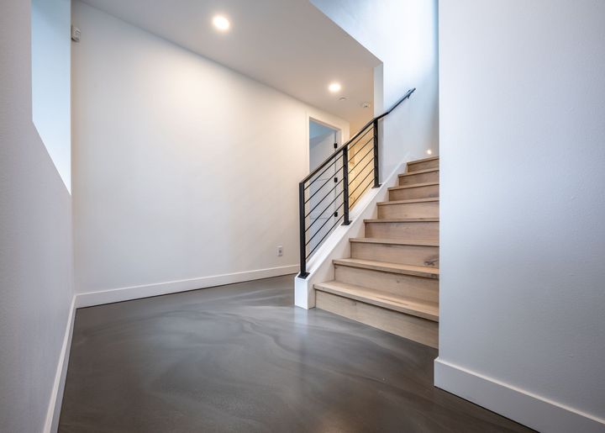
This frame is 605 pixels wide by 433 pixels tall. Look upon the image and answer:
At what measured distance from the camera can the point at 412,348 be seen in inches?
54.4

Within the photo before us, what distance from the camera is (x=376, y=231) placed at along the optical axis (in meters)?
2.29

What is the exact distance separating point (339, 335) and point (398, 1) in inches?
150

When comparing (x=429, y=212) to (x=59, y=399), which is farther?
(x=429, y=212)

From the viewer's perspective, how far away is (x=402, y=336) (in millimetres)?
1511

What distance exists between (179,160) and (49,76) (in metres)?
1.02

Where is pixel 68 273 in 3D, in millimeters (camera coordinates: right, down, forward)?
(-1466, 358, 1618)

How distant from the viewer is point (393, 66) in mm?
3107

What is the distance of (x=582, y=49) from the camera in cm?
77

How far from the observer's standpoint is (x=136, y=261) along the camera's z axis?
2.27m

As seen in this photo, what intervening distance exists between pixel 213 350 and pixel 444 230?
4.19 ft

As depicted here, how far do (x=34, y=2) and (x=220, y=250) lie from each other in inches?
90.9

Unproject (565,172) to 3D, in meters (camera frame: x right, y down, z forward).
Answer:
(0.81, -0.13, 0.79)

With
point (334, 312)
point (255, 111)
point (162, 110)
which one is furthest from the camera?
point (255, 111)

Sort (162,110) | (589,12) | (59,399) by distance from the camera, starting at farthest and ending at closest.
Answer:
(162,110)
(59,399)
(589,12)

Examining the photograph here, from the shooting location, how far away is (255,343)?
1.44m

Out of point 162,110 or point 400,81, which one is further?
point 400,81

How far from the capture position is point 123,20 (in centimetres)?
223

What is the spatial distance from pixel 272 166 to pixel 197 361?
2.49m

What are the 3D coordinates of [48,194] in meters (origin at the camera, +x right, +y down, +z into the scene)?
(-0.92, -0.08, 0.93)

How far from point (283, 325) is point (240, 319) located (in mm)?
324

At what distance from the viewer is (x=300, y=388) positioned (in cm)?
106

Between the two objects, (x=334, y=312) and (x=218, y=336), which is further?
(x=334, y=312)
